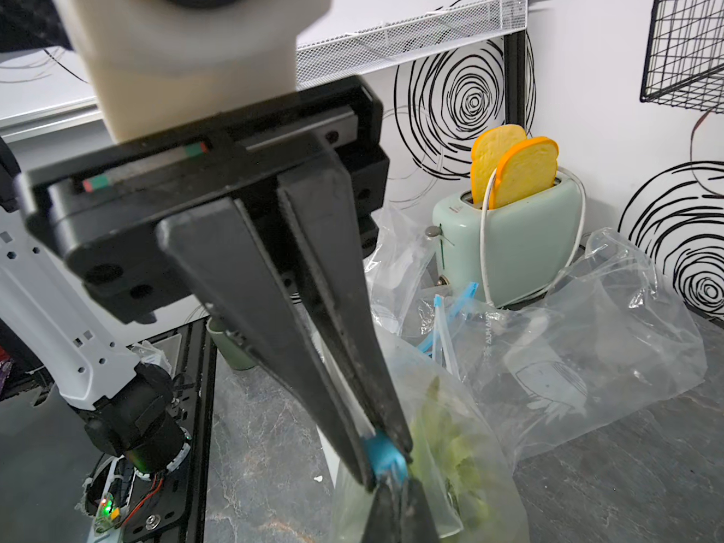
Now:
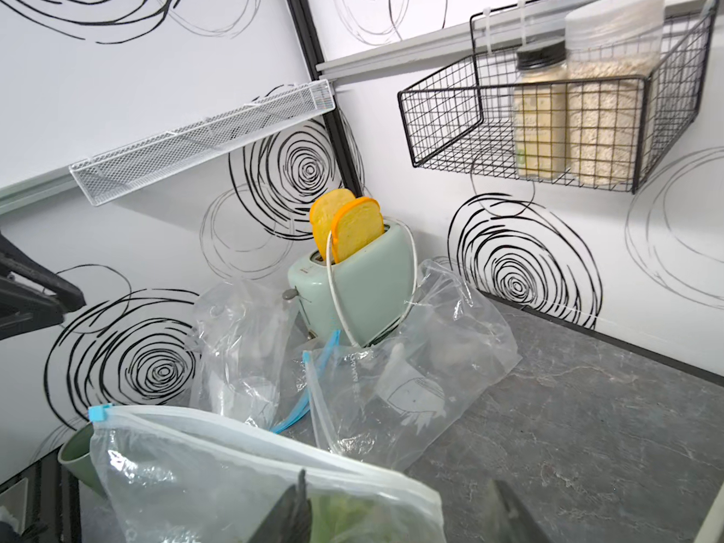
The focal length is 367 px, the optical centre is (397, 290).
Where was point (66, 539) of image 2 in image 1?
[202, 396]
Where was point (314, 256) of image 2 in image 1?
[464, 197]
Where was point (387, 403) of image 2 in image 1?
[515, 377]
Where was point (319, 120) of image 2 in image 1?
[498, 44]
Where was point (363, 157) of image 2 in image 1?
[538, 96]
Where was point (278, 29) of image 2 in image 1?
out of view
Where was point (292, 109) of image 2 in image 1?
[474, 26]
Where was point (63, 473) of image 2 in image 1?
[207, 340]
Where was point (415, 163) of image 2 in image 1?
[645, 95]
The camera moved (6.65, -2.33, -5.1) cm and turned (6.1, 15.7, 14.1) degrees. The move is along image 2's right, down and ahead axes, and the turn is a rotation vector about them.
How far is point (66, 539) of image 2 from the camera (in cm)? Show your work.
In image 1: (202, 396)
Lens distortion: small, but non-square pixels can throw off triangulation
Depth by eye ≈ 51.1 cm
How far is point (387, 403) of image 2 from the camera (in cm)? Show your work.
In image 1: (515, 377)
Lens distortion: small, but non-square pixels can throw off triangulation
Depth by eye ≈ 56.4 cm
